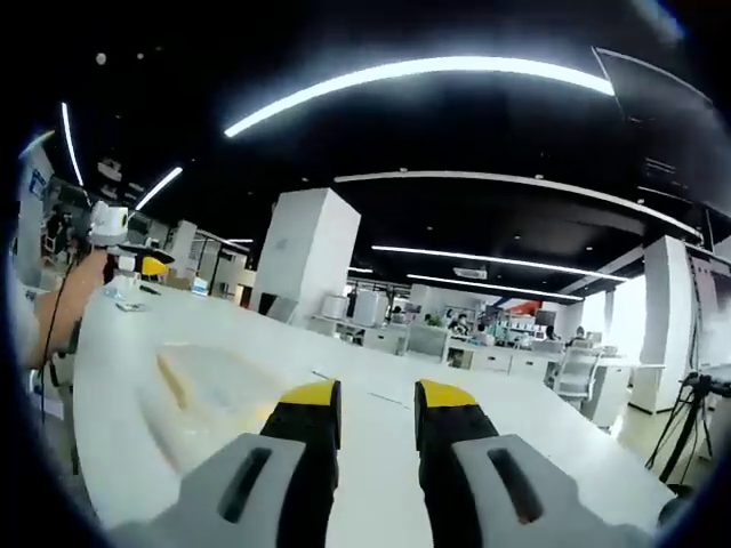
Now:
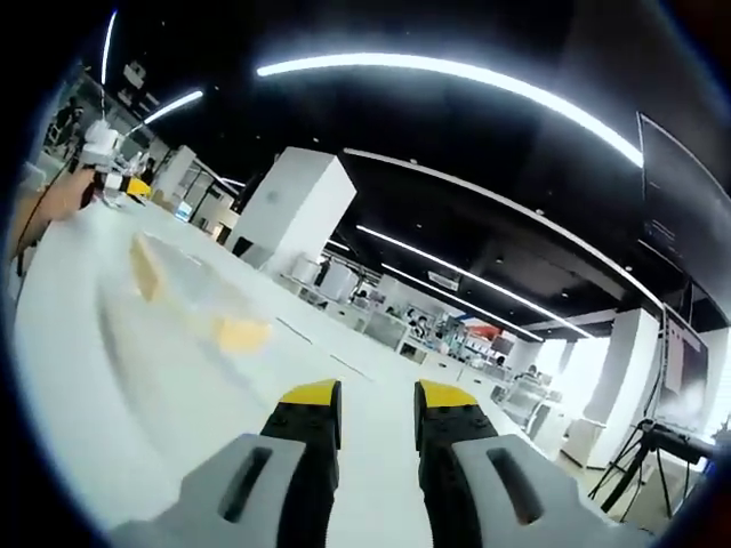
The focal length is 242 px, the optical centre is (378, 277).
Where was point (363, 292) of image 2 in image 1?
[398, 308]
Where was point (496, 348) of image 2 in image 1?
[540, 322]
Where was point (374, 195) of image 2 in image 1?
[378, 213]
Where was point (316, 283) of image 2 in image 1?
[349, 315]
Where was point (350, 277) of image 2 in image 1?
[379, 300]
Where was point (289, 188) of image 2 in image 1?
[295, 232]
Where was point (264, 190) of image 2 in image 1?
[271, 241]
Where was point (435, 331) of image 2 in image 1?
[478, 324]
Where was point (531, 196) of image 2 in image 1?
[526, 164]
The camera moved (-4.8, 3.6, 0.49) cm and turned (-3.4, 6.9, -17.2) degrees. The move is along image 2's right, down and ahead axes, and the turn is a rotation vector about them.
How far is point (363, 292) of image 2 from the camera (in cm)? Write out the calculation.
Match in image 1: (398, 308)
Lens distortion: small
Corrected for the turn = (398, 308) rotated by (3.4, -6.9, 17.2) degrees = (361, 294)
Parallax in x = 361 - 363 = -2 px, too small to triangulate
Depth: about 520.3 cm
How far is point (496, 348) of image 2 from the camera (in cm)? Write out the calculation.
Match in image 1: (540, 322)
Lens distortion: too large to triangulate
Depth: about 439.2 cm
